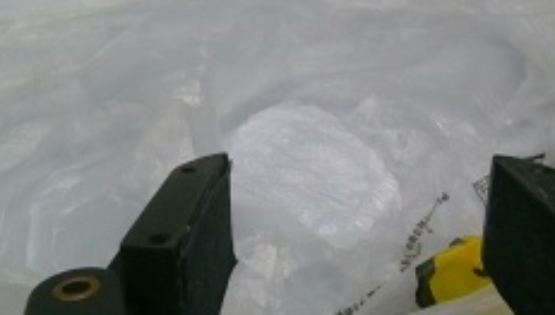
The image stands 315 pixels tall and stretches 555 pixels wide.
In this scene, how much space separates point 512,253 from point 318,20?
0.171 metres

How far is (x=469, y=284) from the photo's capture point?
0.154m

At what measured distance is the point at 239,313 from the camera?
162mm

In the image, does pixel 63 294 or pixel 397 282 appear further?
pixel 397 282

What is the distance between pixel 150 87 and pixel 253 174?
52 millimetres

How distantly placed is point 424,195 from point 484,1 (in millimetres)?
94

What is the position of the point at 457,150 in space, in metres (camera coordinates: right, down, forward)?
(0.080, -0.003, 0.226)

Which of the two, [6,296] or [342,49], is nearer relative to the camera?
[6,296]

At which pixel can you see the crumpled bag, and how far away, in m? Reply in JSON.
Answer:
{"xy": [159, 44], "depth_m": 0.215}

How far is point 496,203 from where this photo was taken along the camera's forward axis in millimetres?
102

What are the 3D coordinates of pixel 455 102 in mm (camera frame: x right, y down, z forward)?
(84, -26, 244)

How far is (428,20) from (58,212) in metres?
0.179

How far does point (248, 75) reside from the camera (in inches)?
8.99

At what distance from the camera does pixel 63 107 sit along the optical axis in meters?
0.197

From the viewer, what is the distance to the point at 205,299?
8.5 centimetres

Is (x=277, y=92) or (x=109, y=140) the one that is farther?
(x=277, y=92)

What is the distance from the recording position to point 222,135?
21.5 centimetres

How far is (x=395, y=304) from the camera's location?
169 millimetres
